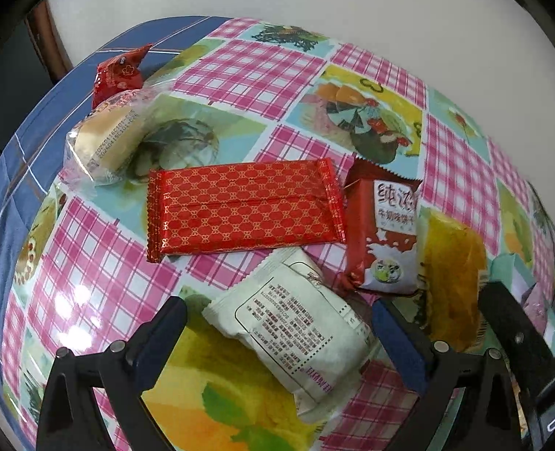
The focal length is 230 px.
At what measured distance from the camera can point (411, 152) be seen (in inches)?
6.32

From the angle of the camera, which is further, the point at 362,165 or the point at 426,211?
the point at 426,211

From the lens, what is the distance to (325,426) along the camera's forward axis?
9.1 centimetres

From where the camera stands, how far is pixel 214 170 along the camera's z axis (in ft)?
0.42

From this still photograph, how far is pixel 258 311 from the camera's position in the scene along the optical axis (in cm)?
10.0

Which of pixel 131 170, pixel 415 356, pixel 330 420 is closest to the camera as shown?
pixel 415 356

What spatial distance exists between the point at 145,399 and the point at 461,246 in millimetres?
207

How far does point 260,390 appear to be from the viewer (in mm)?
98

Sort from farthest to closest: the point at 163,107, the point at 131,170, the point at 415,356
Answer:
1. the point at 163,107
2. the point at 131,170
3. the point at 415,356

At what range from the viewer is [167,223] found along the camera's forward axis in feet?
0.37

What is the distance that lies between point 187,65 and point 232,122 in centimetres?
11.6

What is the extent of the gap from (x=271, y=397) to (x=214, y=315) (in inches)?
2.24

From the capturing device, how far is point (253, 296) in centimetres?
10.7

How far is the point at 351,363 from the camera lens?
9.0 cm

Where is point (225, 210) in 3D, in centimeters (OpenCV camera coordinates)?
(-2.8, -0.8, 12.0)

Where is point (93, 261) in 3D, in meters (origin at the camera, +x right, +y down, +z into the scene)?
(-0.121, 0.022, 0.110)

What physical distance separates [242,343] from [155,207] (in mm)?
90

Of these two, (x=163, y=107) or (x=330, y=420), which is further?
(x=163, y=107)

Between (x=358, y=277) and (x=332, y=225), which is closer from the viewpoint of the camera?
(x=358, y=277)

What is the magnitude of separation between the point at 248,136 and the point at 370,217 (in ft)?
0.33

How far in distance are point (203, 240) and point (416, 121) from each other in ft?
0.72

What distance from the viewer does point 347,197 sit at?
12.8cm

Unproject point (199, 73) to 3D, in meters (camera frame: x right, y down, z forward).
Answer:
(-0.076, -0.151, 0.175)
